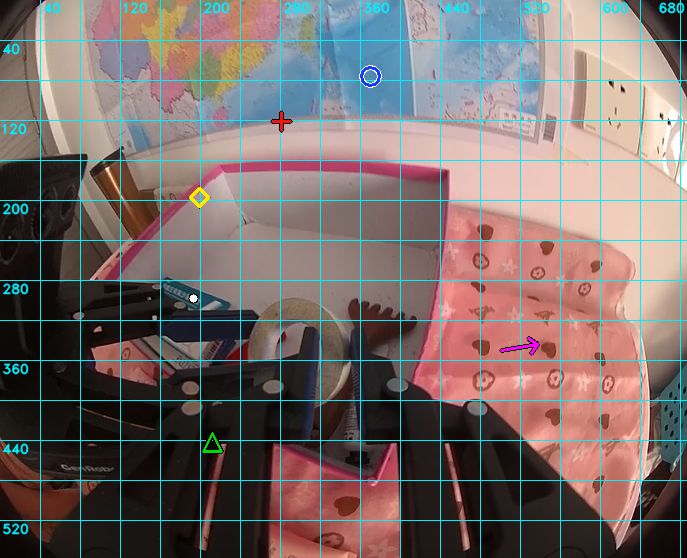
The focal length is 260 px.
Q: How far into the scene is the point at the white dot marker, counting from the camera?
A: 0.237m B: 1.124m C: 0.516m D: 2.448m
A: A: 0.237m
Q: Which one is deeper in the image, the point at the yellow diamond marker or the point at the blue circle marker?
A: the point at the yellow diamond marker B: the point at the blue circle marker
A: A: the point at the yellow diamond marker
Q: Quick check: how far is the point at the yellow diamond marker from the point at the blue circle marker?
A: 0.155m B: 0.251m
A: B: 0.251m
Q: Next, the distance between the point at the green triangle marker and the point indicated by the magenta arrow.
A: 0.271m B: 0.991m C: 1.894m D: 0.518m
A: A: 0.271m
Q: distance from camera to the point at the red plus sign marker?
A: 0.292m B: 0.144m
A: A: 0.292m
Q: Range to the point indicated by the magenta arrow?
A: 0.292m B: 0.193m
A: B: 0.193m
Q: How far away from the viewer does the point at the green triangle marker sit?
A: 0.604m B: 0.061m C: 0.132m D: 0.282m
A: B: 0.061m
